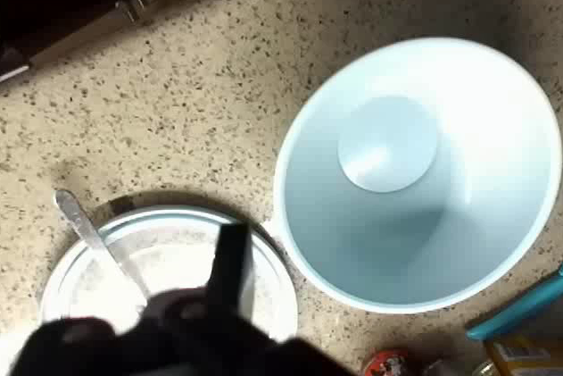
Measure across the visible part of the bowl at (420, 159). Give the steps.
Actual size ≈ 18.3 cm
Edge pixels: (275, 175), (559, 175)
Size in the image = 559 - 275 = 284 px
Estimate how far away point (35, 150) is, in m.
0.44
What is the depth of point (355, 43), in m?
0.45
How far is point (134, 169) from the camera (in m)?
0.45
